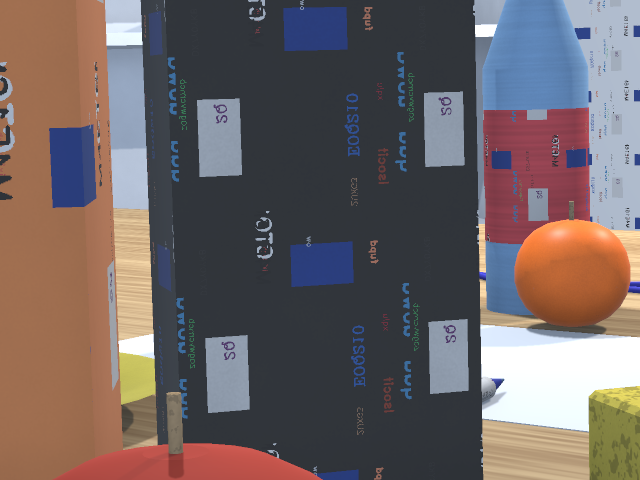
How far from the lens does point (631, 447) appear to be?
19.07 inches

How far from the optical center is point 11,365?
470 mm

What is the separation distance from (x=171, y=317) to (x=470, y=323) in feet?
0.28

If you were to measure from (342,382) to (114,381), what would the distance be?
112 mm

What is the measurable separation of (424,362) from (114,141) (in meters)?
1.67

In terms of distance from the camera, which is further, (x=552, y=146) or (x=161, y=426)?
(x=552, y=146)

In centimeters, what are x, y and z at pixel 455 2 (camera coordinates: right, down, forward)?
(3.8, -6.6, 45.6)

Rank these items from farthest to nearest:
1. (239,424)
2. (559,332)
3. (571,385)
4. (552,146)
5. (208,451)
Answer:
(552,146)
(559,332)
(571,385)
(239,424)
(208,451)

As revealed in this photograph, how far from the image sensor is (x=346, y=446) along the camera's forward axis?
458 millimetres

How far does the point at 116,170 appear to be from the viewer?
2.11 m

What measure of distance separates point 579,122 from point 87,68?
0.48 metres

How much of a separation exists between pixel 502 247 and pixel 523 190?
3.5 cm

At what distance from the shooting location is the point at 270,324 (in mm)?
449

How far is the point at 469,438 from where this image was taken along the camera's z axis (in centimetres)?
46.9

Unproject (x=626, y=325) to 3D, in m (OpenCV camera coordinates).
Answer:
(0.163, 0.046, 0.871)

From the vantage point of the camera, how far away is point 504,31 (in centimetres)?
91.7

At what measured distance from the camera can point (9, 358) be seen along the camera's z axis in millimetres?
470

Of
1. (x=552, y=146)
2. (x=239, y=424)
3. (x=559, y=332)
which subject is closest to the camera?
(x=239, y=424)

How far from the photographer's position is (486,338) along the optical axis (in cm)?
83.8

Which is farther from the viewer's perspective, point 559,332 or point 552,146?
point 552,146

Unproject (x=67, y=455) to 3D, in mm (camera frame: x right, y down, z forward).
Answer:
(-73, 62, 473)

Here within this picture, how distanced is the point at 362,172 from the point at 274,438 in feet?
0.25
